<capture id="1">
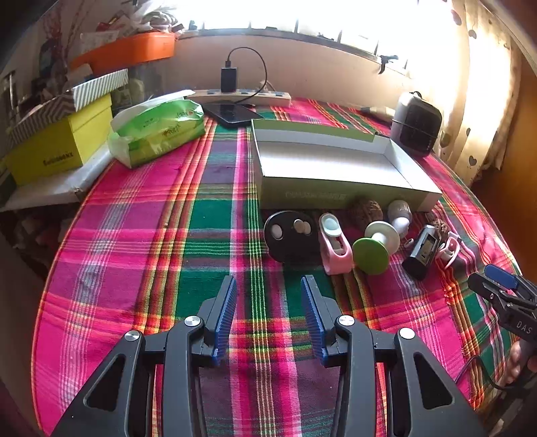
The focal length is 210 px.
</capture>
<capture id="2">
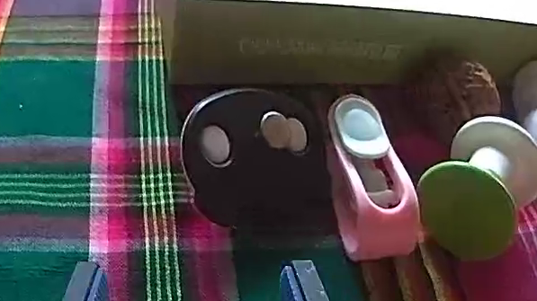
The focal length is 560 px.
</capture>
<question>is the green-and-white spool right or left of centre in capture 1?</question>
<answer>right</answer>
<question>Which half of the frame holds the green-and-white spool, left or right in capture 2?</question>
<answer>right</answer>
